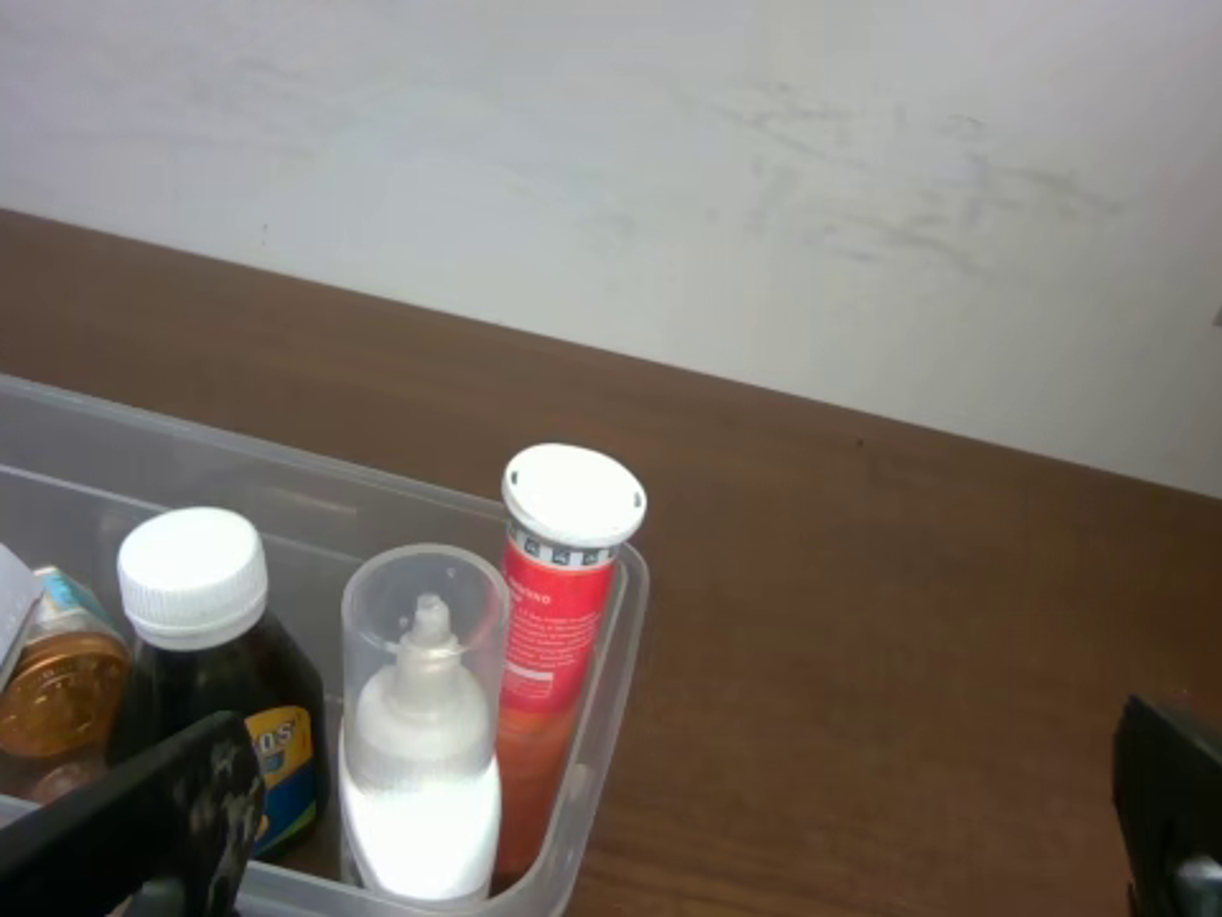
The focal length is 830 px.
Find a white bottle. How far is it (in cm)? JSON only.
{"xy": [421, 801], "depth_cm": 16.6}
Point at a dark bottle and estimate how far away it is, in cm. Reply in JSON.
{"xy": [222, 661], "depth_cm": 19.9}
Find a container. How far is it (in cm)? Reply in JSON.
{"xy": [14, 462], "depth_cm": 27.0}
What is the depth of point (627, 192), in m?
0.58
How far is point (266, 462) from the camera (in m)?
0.25
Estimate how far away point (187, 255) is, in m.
0.63
